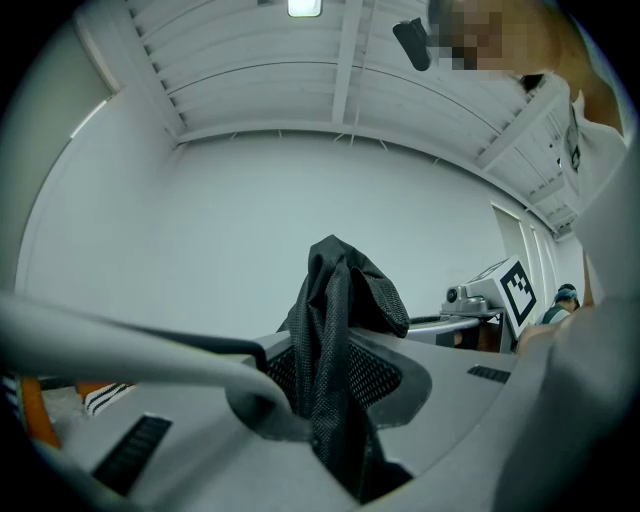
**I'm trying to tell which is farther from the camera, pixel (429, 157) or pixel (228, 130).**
pixel (429, 157)

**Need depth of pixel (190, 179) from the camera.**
111.2 centimeters

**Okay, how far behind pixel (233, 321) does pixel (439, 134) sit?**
23.8 centimeters

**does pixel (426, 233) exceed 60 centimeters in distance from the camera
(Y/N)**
Y

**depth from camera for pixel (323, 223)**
106.2 centimeters

